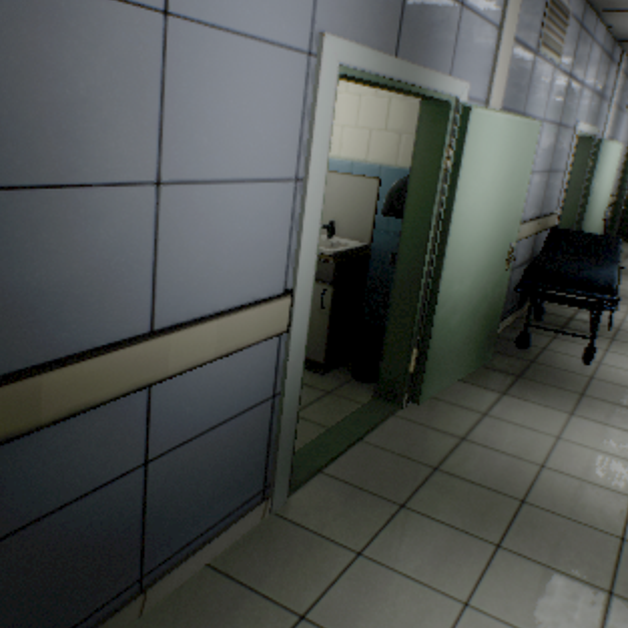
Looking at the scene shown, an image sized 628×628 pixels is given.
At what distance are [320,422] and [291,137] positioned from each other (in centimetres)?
215

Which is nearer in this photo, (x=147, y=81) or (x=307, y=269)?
(x=147, y=81)

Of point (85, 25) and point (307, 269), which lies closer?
point (85, 25)

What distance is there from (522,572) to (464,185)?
2382 mm

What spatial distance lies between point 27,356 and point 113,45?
2.85 ft

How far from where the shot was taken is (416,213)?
13.9ft

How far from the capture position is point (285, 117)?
2486 mm

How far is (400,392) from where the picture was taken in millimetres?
4531

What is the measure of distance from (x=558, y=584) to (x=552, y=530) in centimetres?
44

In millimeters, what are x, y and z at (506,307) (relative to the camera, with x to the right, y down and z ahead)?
(2012, -66, 6830)

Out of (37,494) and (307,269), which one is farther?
(307,269)

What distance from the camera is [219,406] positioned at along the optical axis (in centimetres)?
257

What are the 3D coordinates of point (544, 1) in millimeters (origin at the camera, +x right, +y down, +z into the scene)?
(1847, -2522, 5236)

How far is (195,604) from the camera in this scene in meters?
2.51

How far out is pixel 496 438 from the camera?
4.27 m

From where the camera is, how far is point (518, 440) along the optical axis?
429cm

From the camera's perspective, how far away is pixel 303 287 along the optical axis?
9.43 feet

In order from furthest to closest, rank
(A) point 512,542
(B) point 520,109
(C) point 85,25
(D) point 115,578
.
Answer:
(B) point 520,109
(A) point 512,542
(D) point 115,578
(C) point 85,25

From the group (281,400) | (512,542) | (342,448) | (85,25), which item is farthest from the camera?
(342,448)

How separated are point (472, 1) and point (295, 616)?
3503 mm

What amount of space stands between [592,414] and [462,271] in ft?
4.89

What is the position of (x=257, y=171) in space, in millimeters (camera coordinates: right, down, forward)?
(-216, -538, 2412)

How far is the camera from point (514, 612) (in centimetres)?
270
